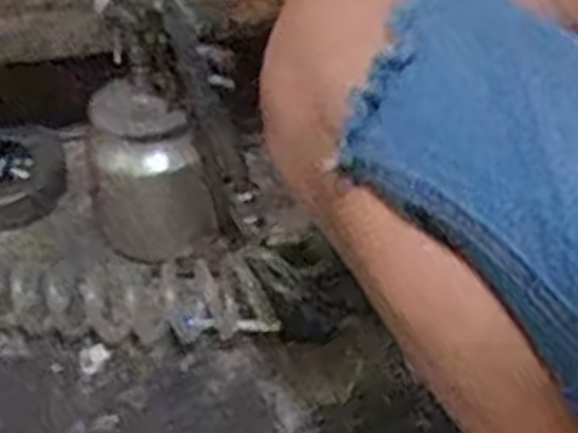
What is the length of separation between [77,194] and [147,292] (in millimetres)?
132

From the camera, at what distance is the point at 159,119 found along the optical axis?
2.582ft

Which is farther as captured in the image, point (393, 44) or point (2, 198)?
point (2, 198)

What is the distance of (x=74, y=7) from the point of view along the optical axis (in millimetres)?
814

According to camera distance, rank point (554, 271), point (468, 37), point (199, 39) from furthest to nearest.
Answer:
point (199, 39) > point (468, 37) > point (554, 271)

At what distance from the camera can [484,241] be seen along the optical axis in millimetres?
440

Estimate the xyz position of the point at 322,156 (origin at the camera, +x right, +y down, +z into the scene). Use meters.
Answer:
(0.015, -0.028, 0.488)

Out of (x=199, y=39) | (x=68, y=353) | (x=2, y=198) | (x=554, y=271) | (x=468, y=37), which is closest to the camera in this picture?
(x=554, y=271)

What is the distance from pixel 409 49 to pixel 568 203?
95 mm

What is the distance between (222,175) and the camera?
776mm

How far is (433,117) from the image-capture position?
448 mm

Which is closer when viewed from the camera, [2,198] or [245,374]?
[245,374]

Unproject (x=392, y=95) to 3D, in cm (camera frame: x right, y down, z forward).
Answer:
(4.4, -5.2, 45.2)

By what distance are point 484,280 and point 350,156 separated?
0.259ft

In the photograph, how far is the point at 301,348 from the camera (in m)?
0.771

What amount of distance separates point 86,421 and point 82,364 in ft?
0.166

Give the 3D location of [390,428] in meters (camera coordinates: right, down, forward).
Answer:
(0.068, 0.143, 0.715)

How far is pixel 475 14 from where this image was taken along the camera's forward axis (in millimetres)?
492

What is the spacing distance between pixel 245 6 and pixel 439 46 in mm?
320

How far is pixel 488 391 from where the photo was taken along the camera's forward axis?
485mm

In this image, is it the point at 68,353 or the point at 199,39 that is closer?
the point at 199,39

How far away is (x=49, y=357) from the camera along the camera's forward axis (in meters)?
0.783

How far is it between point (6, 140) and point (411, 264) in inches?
21.61
